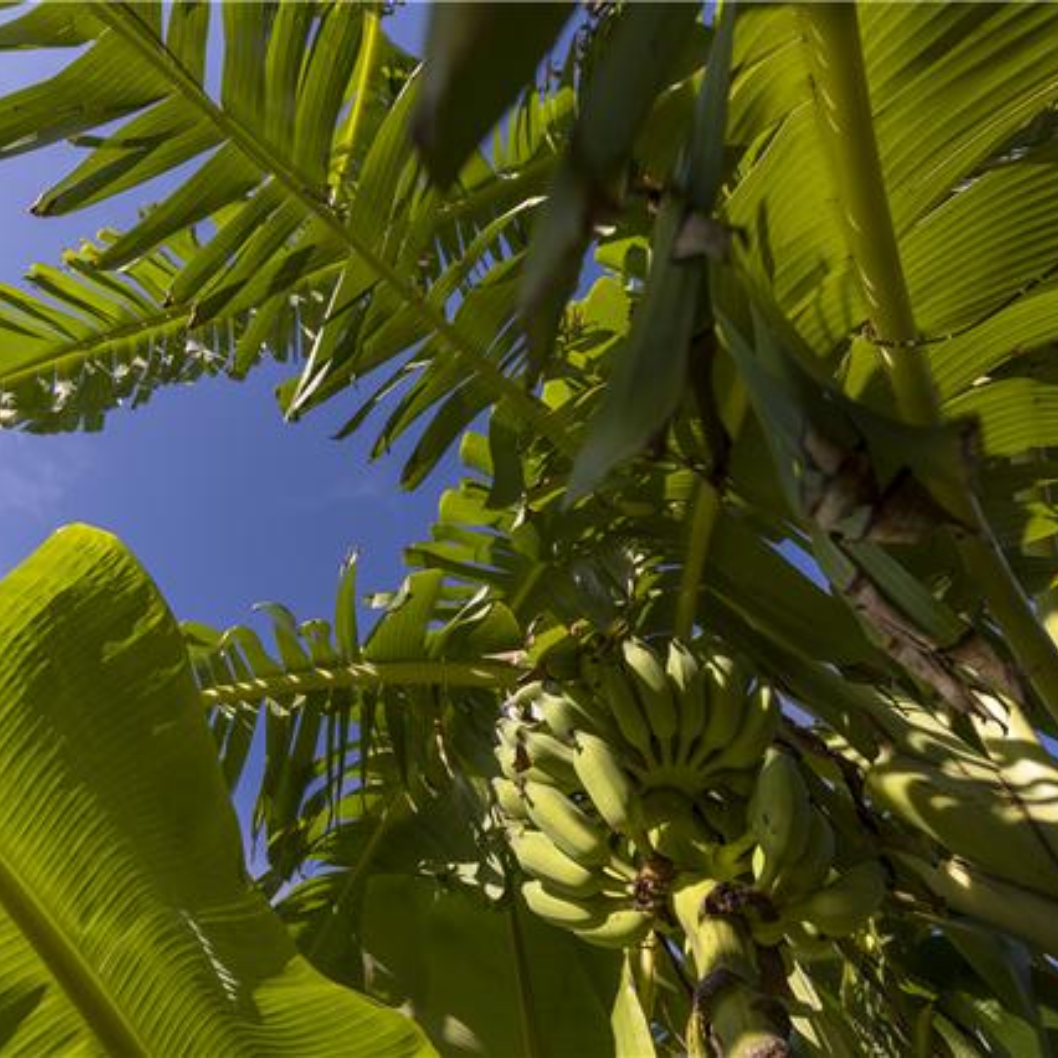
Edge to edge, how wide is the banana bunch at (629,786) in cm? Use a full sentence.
The banana bunch at (629,786) measures 33 cm across.
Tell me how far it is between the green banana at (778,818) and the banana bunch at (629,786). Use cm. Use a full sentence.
The segment joining the green banana at (778,818) and the banana bunch at (629,786) has a length of 17 cm.
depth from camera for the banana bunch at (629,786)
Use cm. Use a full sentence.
Along the camera's viewing axis, the banana bunch at (629,786) is 141 cm out.
